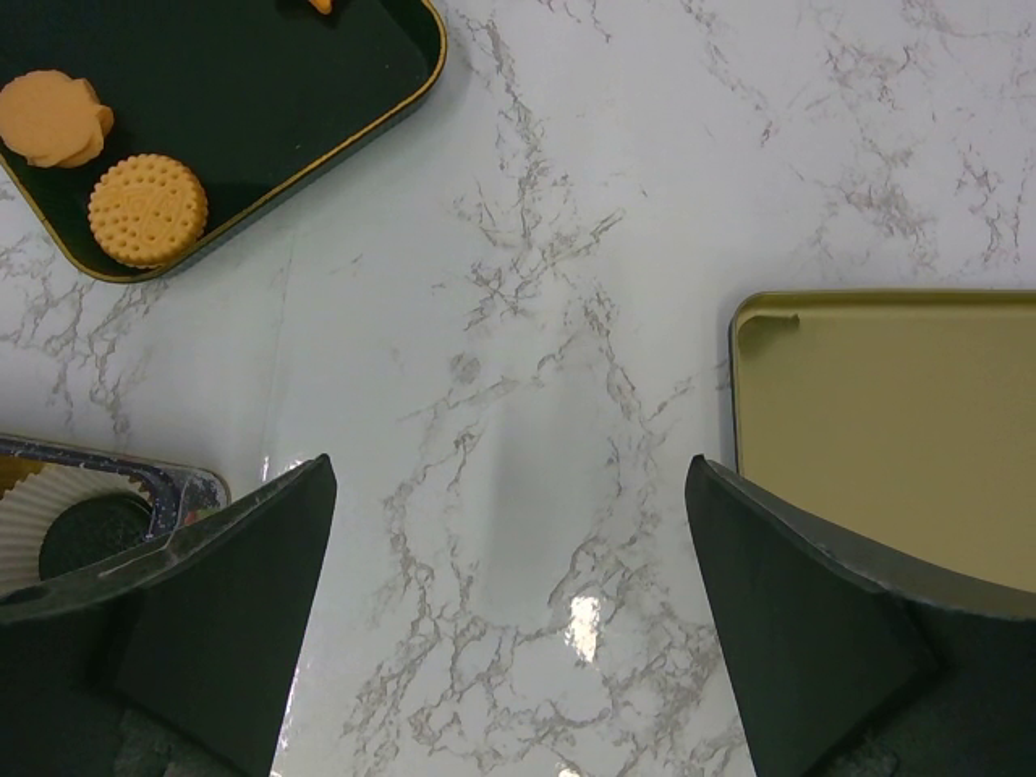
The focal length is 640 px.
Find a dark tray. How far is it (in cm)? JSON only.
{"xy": [256, 93], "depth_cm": 28.2}
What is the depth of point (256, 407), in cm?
26.4
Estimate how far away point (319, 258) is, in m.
0.27
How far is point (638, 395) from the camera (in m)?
0.27
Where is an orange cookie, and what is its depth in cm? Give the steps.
Position in the image: (149, 206)
Opposite edges: (105, 251), (188, 168)
Size in the image = √((188 − 105)² + (251 − 168)²) = 117 px
Real size ≈ 4.8 cm
Depth = focal length × real size ÷ size in the image = 640 × 4.8 ÷ 117 = 26.3 cm
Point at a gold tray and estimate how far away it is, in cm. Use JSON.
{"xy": [886, 403], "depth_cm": 26.4}
